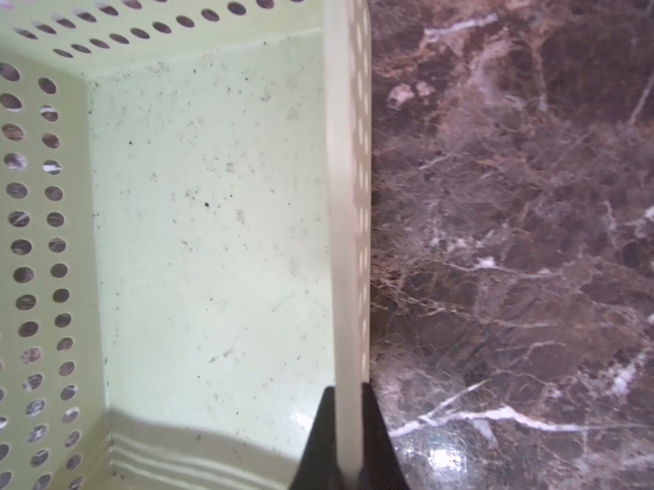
The camera is separated from the spot at [614, 87] by 5.8 inches.
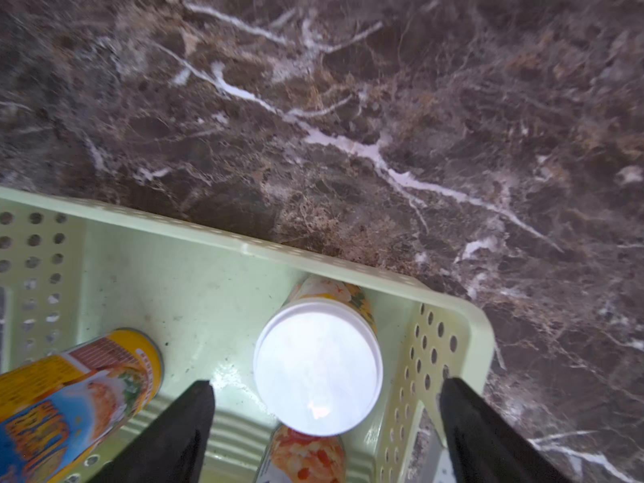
The camera is separated from the spot at [374, 380] by 5.2 inches.
